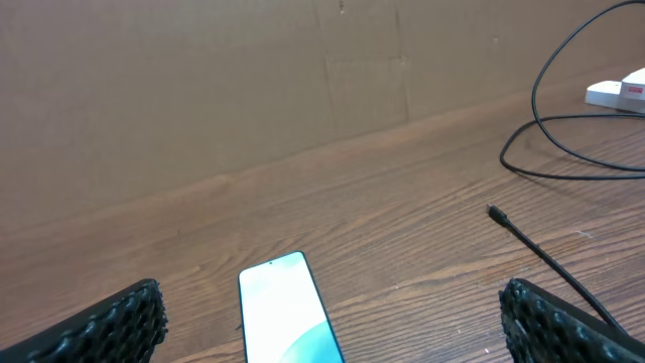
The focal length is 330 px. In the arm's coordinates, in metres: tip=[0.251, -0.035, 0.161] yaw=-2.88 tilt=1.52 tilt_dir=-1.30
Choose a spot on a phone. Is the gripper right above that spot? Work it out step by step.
Phone: at (289, 337)
Going straight down, the gripper lands: below the image
Error right in the image ≈ -0.058 m
Error up in the image ≈ 0.110 m
Image right, in the arm's axes = (cos(yaw), sin(yaw)) = (cos(-2.88), sin(-2.88)) = (-0.966, -0.259)
Image up, in the arm's axes = (-sin(yaw), cos(yaw)) = (0.259, -0.966)
Move = error right × image right + error up × image up = -0.058 × (-0.966, -0.259) + 0.110 × (0.259, -0.966) = (0.085, -0.091) m
New position = tip + move = (0.251, -0.035) + (0.085, -0.091) = (0.336, -0.126) m
Distance to move = √(0.085² + (-0.091)²) = 0.125 m
Lined up (within 0.02 m)? 0.125 ≥ 0.02, so no
